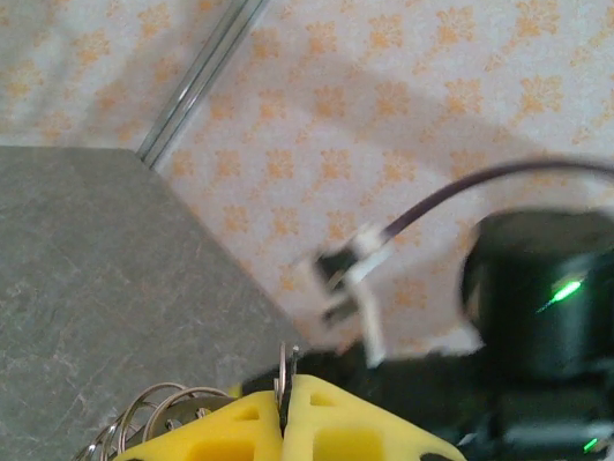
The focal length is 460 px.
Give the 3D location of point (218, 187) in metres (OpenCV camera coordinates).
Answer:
(-0.154, -0.074, 0.784)

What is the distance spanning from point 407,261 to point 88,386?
18.03 inches

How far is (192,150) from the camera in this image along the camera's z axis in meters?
0.794

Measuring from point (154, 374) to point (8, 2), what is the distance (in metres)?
0.411

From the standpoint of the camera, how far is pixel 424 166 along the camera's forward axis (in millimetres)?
657

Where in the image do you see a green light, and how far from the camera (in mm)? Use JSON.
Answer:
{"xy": [570, 289], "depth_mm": 187}

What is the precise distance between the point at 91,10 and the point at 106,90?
13.2 centimetres

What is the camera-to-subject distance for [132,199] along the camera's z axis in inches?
26.27

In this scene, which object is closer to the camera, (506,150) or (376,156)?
(506,150)

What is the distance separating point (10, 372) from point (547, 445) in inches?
15.27

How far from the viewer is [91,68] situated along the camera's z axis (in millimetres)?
588

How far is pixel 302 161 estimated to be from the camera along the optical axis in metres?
0.722

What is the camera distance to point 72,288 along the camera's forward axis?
469 millimetres

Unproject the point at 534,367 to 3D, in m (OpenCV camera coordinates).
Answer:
(0.099, 0.060, 0.202)

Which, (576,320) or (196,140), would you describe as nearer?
(576,320)

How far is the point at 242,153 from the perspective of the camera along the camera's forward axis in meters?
0.759

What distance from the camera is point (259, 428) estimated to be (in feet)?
0.238

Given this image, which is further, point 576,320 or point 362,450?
point 576,320

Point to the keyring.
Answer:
(283,366)
